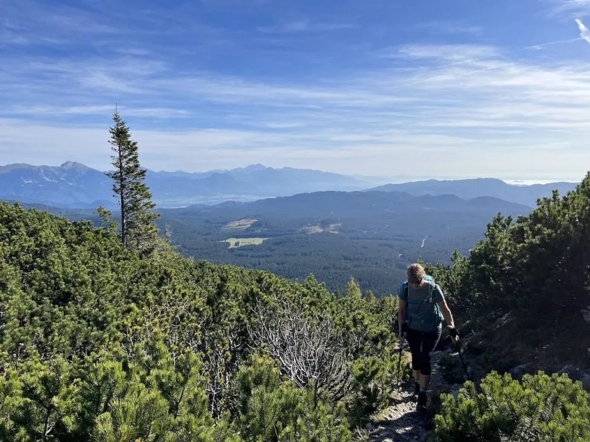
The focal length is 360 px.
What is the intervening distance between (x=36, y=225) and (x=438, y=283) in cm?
1273

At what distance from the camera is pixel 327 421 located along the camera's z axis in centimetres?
390

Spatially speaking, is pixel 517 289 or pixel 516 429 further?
pixel 517 289

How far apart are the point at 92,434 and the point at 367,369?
418 cm

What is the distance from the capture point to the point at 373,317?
8.84 meters

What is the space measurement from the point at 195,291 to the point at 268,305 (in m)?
2.02

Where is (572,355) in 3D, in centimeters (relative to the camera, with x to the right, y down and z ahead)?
(515, 251, 659)

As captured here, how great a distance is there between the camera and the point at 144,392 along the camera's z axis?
9.71 feet

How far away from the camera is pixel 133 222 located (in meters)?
26.7

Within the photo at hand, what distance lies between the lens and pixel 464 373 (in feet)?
23.8

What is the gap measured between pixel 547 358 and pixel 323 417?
558 centimetres

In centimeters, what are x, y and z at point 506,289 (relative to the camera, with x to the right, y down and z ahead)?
(483, 157, 811)

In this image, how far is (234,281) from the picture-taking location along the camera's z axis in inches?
400

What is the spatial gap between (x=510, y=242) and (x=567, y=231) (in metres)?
2.02

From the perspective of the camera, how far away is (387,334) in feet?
23.8

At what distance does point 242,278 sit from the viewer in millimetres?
12852

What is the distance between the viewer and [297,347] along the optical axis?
6727mm

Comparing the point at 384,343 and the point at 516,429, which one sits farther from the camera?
the point at 384,343

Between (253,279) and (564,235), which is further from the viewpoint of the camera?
(253,279)

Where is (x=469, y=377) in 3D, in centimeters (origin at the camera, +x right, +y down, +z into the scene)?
(353, 316, 718)

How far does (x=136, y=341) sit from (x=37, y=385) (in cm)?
294

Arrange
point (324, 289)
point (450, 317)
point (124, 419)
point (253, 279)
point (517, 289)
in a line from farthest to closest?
point (253, 279), point (324, 289), point (517, 289), point (450, 317), point (124, 419)

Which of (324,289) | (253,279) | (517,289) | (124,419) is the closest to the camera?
(124,419)
